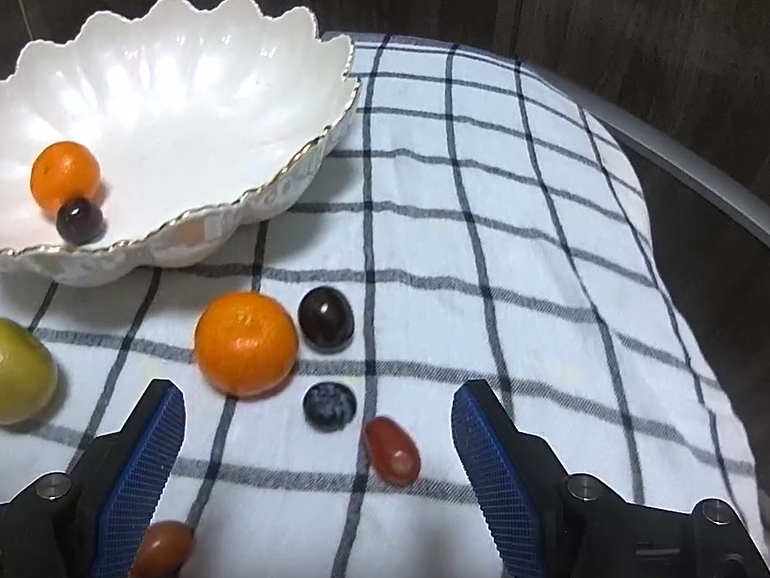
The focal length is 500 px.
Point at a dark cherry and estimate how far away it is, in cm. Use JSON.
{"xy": [326, 320], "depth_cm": 21.4}
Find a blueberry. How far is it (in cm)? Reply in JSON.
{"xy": [326, 404], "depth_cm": 19.2}
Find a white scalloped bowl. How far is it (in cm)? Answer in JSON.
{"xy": [210, 118], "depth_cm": 35.2}
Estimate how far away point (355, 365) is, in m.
0.22
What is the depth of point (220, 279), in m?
0.26
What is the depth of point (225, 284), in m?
0.25
